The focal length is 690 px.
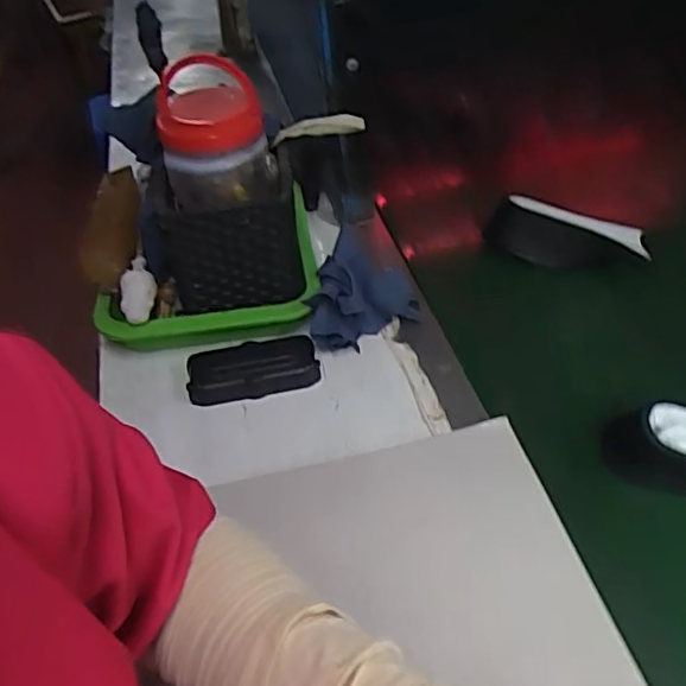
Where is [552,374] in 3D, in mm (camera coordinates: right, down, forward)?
(232, 35, 760)

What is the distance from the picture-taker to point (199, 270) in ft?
1.94

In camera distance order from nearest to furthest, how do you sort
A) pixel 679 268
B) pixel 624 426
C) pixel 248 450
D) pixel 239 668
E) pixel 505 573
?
pixel 239 668 → pixel 505 573 → pixel 624 426 → pixel 248 450 → pixel 679 268

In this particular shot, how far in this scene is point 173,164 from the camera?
0.55 metres

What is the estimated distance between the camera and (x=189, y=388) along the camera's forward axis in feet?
1.89

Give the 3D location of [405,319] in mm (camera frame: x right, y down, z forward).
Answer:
(57, -21, 632)

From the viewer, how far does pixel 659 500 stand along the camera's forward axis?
1.682 feet

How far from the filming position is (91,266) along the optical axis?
60.9 centimetres

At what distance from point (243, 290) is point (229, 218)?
7.4cm

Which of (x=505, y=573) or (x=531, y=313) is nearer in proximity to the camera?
(x=505, y=573)

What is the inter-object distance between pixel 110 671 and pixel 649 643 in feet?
1.39

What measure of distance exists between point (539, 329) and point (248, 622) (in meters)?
0.53

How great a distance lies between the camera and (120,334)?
578 mm

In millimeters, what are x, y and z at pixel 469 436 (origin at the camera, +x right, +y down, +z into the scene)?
(95, 70, 516)

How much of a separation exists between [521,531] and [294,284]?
11.44 inches

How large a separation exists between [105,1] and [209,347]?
1541mm

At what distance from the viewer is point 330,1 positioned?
624 millimetres

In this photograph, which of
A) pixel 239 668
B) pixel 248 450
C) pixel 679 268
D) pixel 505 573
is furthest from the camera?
pixel 679 268

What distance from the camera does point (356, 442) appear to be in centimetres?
54.9

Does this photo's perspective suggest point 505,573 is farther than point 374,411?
No

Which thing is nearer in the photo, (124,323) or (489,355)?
(124,323)

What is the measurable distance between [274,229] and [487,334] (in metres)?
0.30

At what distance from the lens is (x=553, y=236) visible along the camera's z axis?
70.5 centimetres
